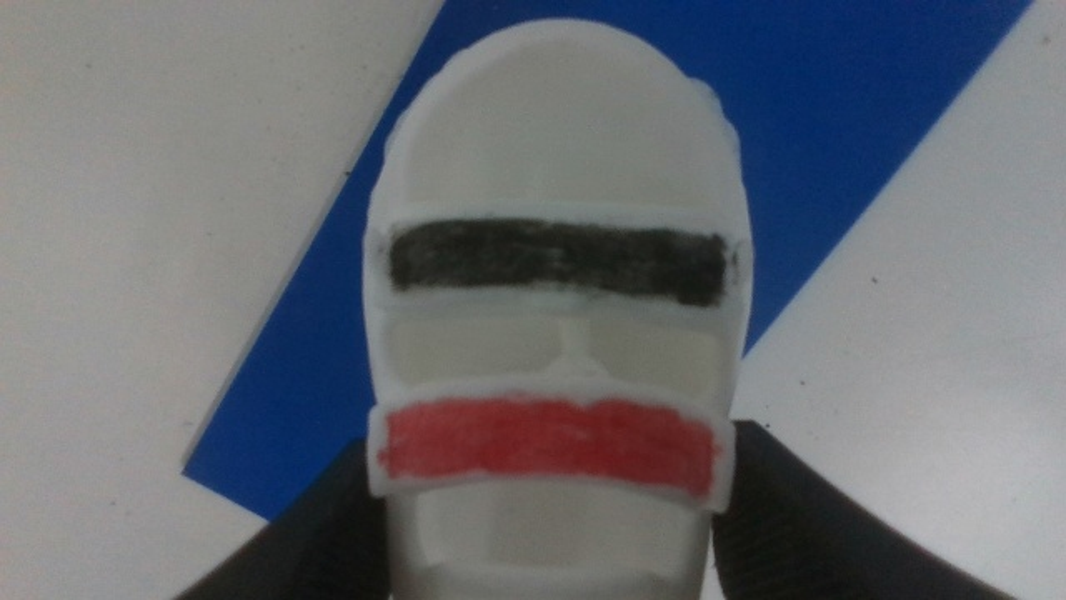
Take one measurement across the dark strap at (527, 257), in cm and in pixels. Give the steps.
Real size ≈ 4.3 cm
Edges: (390, 250), (724, 269)
Apparent size = √((724 − 390)² + (269 − 250)²) = 335 px
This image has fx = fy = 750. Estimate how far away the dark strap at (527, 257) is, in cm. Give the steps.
Distance = focal length × real size ÷ apparent size = 750 × 4.3 ÷ 335 = 9.6 cm
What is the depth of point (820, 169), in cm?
17.3
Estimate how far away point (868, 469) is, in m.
0.191
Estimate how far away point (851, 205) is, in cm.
17.4
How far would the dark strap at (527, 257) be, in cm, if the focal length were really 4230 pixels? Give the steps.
Distance = focal length × real size ÷ apparent size = 4230 × 4.3 ÷ 335 = 54.3 cm
